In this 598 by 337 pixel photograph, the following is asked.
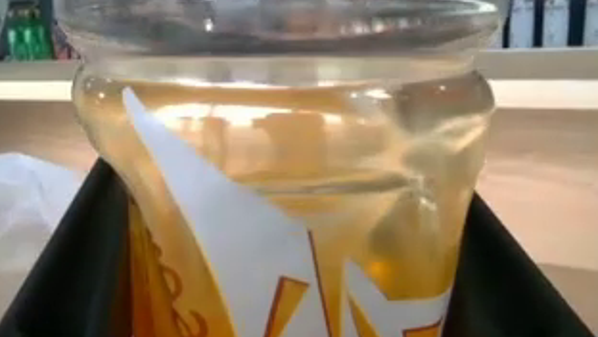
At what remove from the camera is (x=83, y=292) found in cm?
8.7

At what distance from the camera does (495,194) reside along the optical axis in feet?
1.871

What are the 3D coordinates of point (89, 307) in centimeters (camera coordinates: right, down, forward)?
(-3.0, 2.0, 8.5)

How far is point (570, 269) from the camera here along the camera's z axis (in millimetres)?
562

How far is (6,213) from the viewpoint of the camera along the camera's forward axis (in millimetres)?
478

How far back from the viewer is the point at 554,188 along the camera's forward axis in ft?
1.807

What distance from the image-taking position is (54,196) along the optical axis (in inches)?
17.85

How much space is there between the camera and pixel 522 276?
0.310ft

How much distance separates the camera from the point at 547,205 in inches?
21.98

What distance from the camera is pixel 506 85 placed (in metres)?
0.449
